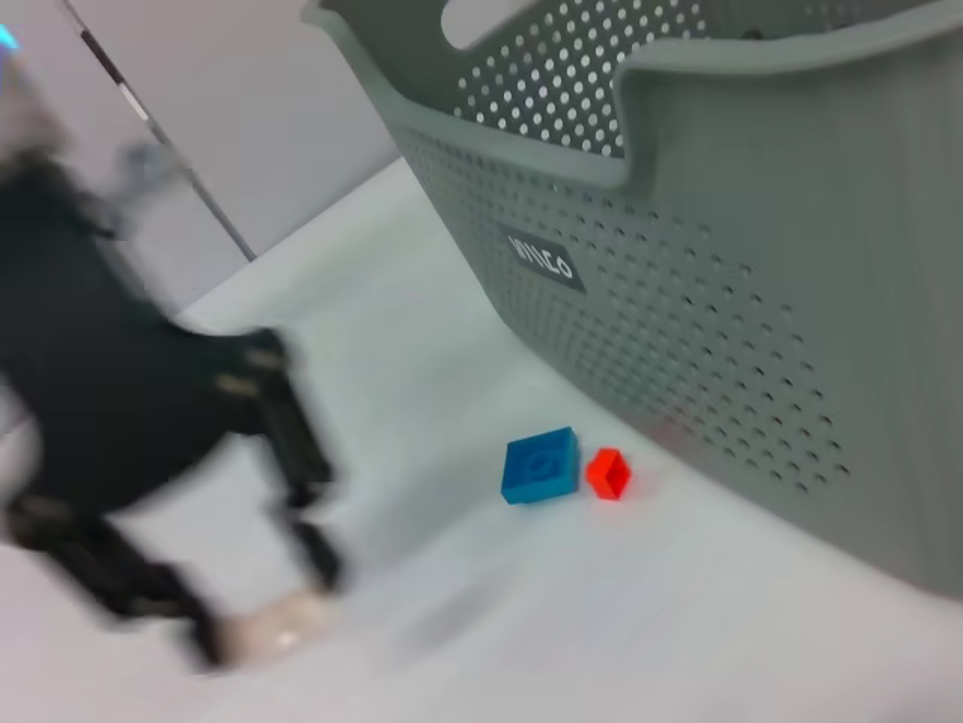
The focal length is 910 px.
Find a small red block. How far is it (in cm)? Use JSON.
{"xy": [610, 475], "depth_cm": 37.2}
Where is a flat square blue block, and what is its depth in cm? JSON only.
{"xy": [540, 466], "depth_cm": 39.7}
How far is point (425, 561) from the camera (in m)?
0.402
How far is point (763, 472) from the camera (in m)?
0.305
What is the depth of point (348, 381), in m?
0.541
